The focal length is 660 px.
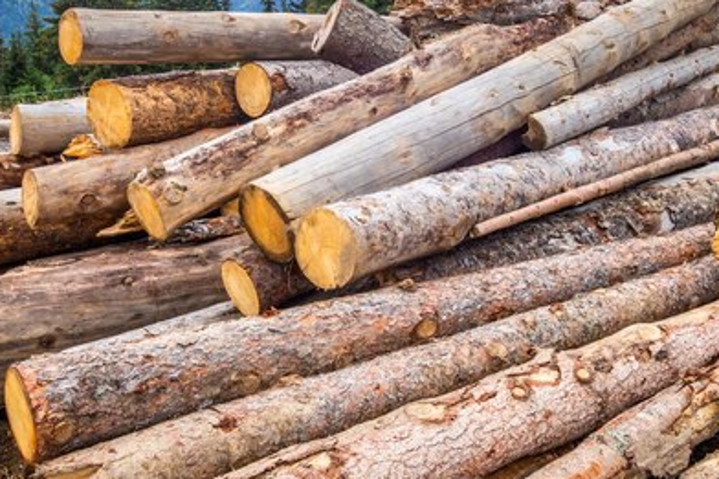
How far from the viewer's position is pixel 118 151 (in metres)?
5.73

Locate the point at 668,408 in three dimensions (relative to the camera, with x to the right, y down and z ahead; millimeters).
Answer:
(1423, 773, 3019)

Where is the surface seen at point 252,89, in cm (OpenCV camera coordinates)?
(-96, -136, 595)

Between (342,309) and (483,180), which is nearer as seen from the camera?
(342,309)

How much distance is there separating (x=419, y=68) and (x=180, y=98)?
2111 millimetres

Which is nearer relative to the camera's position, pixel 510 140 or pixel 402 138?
pixel 402 138

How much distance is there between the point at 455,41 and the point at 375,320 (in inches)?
131

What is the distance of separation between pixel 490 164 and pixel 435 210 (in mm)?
875

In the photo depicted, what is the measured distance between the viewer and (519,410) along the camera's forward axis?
3.02 meters

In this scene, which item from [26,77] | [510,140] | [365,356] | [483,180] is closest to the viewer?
[365,356]

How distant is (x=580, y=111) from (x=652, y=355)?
2.63 m

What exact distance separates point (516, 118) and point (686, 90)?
2599mm

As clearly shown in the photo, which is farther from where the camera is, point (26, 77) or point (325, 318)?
point (26, 77)

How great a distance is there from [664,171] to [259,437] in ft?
12.9

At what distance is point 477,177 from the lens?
4.49 meters

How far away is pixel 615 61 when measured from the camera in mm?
5923

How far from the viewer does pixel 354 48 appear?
636 centimetres

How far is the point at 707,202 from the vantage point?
203 inches

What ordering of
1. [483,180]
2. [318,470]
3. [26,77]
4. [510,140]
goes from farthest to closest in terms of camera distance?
[26,77] → [510,140] → [483,180] → [318,470]

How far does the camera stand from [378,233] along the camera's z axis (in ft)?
12.5

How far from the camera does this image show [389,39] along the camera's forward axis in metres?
6.51

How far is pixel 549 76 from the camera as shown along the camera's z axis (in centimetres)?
542

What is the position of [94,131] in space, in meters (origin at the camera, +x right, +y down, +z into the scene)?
(-2.32, -0.96, 5.91)
